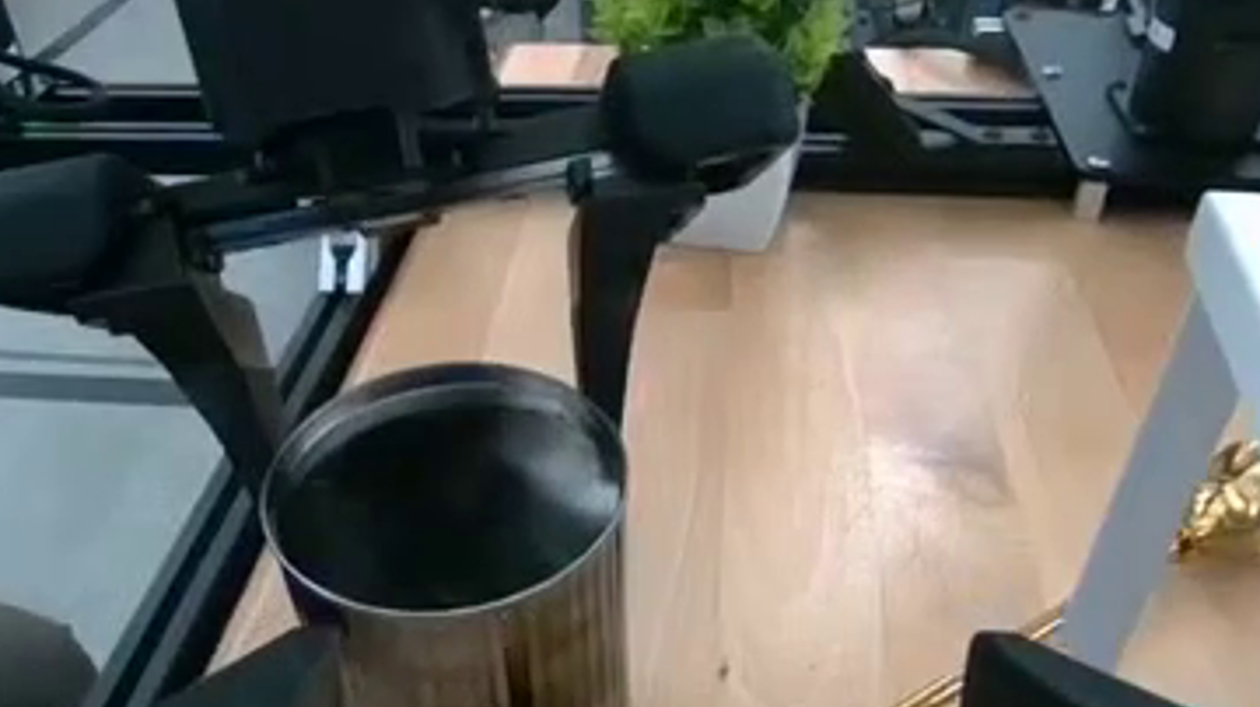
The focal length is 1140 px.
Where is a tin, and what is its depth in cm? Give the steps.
Pixel: (453, 621)
Endpoints: (302, 609), (621, 609)
Apparent size = 621 - 302 = 319 px
Actual size ≈ 6.3 cm
Distance = focal length × actual size / apparent size = 1140 × 6.3 / 319 = 22.5 cm
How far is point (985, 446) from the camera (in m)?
0.358
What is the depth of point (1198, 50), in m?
0.462
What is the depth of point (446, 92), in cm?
23.7
